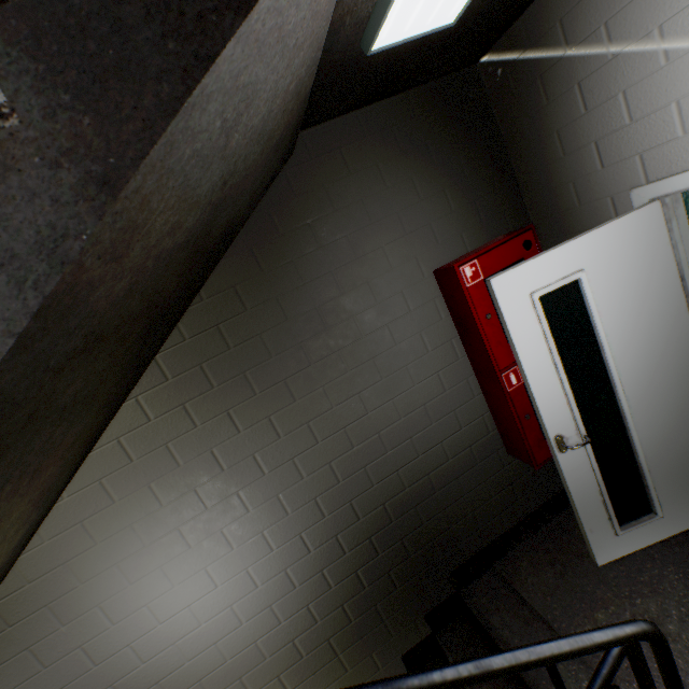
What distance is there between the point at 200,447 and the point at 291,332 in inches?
35.8

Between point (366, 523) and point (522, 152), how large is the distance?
2.88 meters

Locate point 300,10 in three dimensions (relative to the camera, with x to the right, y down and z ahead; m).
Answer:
(-0.11, -0.87, 0.89)

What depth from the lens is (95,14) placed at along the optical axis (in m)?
0.61

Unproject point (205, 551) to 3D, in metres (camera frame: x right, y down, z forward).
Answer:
(-0.89, 1.33, 2.20)

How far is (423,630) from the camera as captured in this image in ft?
8.87

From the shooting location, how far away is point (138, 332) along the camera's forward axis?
53.1 inches

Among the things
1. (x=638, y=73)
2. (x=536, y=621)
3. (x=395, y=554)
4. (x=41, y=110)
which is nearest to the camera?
(x=41, y=110)

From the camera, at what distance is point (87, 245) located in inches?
25.4

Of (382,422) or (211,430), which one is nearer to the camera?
(211,430)

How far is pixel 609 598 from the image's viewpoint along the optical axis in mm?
2111

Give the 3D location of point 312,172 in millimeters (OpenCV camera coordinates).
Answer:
(-202, -1092, 2191)

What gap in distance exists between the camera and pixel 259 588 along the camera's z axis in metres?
2.32

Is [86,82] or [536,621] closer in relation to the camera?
[86,82]

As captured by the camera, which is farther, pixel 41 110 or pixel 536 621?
pixel 536 621

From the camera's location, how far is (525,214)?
2.64m

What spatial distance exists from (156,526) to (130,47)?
2355 mm

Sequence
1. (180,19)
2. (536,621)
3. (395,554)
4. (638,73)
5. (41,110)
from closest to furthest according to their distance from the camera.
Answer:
(41,110), (180,19), (638,73), (536,621), (395,554)

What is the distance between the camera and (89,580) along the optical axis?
2.04 meters

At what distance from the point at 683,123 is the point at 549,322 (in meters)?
1.08

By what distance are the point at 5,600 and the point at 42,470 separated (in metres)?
1.38

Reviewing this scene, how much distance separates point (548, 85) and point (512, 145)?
42 centimetres

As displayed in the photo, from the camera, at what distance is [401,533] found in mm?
2578
